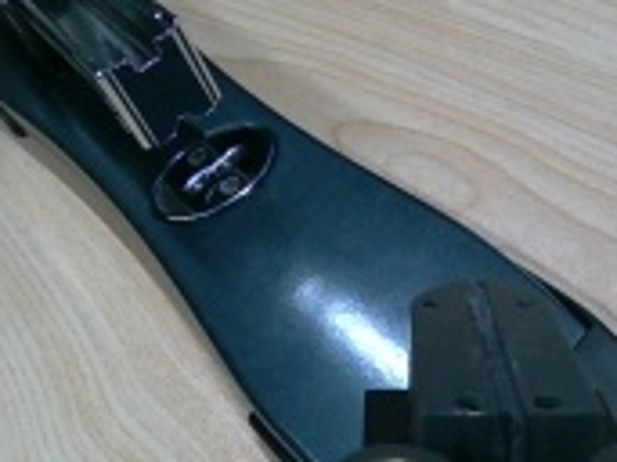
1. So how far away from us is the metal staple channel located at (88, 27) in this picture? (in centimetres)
16 cm.
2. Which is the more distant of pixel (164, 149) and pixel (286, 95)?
Pixel (286, 95).
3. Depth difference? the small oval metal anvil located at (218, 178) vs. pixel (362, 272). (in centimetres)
4 cm.
